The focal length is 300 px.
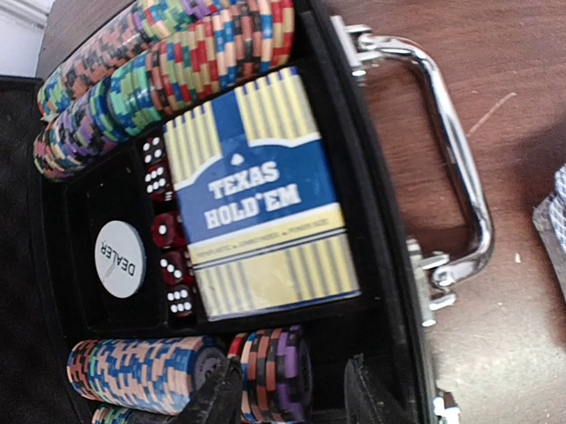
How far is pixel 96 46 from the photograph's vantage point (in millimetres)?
124

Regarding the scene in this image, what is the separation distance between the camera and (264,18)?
0.098m

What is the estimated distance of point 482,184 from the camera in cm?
11.0

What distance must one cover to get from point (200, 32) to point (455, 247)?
142 mm

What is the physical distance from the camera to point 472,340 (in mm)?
110

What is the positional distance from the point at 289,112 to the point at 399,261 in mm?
65

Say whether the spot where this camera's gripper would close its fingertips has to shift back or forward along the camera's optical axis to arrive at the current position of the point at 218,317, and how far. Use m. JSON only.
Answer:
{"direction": "forward", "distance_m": 0.025}

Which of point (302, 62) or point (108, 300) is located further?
point (108, 300)

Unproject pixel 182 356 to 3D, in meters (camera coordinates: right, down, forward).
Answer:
(-0.045, 0.056, 0.108)

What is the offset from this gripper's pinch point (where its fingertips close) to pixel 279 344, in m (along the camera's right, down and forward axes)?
(-0.006, -0.006, 0.011)

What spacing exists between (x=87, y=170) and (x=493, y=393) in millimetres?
253

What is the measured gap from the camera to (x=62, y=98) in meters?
0.141

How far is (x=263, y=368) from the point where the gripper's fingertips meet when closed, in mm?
13

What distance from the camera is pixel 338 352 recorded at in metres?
0.122

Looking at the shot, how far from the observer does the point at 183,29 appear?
10.9 cm

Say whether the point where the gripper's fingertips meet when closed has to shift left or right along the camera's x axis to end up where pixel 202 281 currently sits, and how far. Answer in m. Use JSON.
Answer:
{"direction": "left", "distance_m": 0.038}

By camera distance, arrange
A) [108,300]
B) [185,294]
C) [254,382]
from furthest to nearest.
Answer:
[108,300]
[185,294]
[254,382]

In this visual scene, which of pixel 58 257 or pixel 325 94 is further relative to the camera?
pixel 58 257

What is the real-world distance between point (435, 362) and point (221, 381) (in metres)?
0.096

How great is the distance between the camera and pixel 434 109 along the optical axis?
0.111 meters

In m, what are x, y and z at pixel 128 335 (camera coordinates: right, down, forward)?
(-0.088, 0.062, 0.136)

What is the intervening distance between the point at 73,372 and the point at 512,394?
236 mm

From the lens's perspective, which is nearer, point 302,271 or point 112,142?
point 302,271

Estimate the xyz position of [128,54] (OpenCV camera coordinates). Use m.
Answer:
(-0.089, -0.091, 0.128)

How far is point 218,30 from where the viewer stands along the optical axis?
0.336ft

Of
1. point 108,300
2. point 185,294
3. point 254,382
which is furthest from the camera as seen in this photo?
point 108,300

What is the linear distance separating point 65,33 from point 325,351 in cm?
38.2
